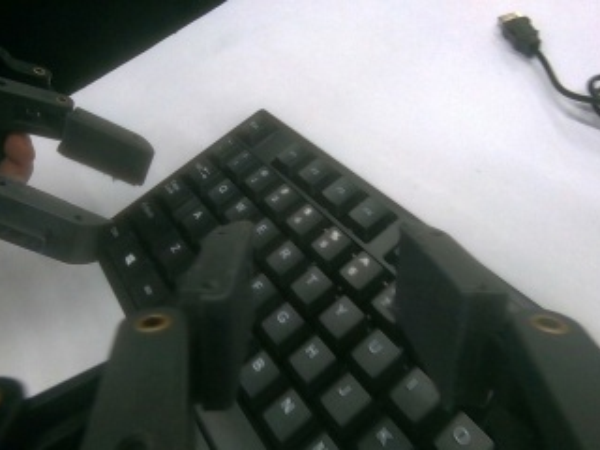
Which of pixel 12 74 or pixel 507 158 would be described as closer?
pixel 12 74

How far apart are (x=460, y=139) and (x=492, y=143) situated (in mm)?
16

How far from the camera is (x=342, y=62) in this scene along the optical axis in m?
0.292

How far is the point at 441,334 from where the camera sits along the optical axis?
8.0 cm

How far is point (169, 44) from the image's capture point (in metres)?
0.367

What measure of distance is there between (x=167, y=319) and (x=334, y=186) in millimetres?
138

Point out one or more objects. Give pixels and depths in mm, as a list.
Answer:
- plug (518, 30): 258 mm

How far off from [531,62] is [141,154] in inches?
9.21

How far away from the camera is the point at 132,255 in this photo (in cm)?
20.4

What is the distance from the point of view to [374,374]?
5.65 inches

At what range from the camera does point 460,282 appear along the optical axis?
0.074 meters

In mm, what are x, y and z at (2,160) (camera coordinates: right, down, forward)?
(-144, -31, 192)

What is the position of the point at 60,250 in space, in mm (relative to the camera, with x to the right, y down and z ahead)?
(-89, 9, 148)

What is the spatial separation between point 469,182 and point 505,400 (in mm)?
157

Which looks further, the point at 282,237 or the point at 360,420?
the point at 282,237

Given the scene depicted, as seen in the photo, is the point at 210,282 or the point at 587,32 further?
the point at 587,32

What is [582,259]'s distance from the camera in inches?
6.84

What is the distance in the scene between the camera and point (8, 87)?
6.82 inches
